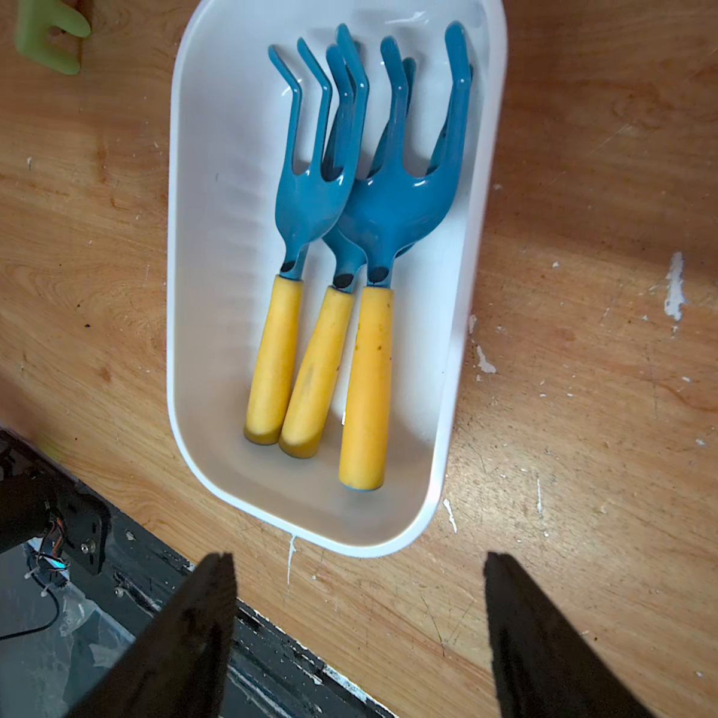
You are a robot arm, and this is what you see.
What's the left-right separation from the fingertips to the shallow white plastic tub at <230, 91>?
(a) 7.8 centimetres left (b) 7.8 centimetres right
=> a
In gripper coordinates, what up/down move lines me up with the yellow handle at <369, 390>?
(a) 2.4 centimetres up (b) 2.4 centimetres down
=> b
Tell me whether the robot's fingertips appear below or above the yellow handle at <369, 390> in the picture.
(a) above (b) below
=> b
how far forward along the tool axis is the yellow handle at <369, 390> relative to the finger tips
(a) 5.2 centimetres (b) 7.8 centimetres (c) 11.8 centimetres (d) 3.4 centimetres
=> c
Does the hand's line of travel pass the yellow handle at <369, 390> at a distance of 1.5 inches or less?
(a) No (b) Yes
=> b
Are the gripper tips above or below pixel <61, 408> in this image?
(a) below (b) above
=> a
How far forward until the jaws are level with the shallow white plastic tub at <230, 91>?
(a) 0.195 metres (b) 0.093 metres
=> a
